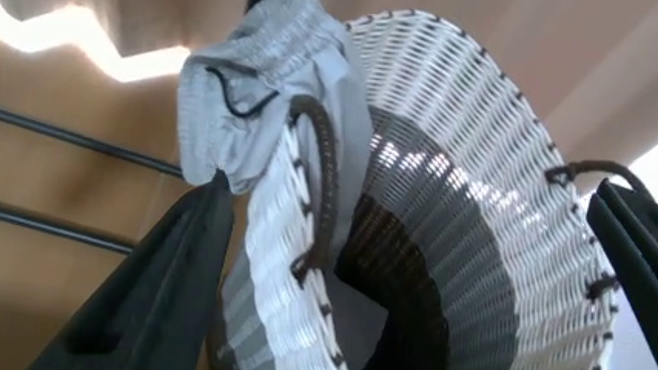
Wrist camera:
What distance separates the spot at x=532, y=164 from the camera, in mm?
535
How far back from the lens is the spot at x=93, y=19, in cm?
81.8
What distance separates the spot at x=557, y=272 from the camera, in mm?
500
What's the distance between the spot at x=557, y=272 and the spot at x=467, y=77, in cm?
24.4
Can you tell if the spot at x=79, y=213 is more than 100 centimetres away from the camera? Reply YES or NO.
NO
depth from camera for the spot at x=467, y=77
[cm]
58.3
